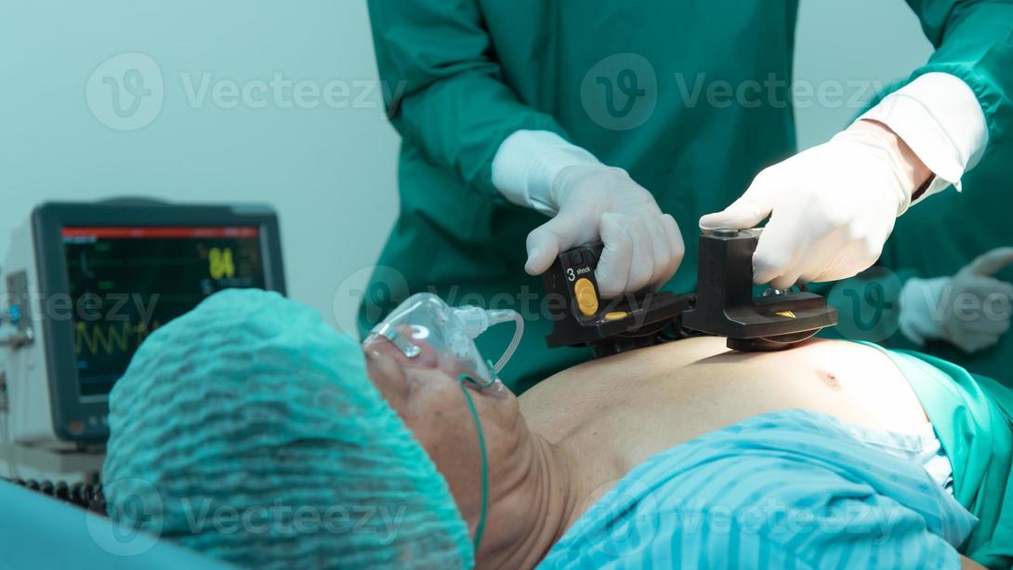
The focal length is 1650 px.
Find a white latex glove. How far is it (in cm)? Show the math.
Pixel: (824, 206)
Edges: (756, 250), (909, 152)
Size in pixels = √((909 − 756)² + (250 − 152)²) = 182 px
Actual size ≈ 14.4 cm
Depth = focal length × actual size ÷ size in pixels = 1650 × 14.4 ÷ 182 = 130.5 cm
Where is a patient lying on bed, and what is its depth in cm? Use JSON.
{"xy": [756, 532], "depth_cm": 107.1}
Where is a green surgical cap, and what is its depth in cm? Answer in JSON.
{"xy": [290, 470], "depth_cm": 102.5}
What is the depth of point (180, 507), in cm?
101.8
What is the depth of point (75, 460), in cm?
176.8
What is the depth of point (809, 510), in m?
1.08
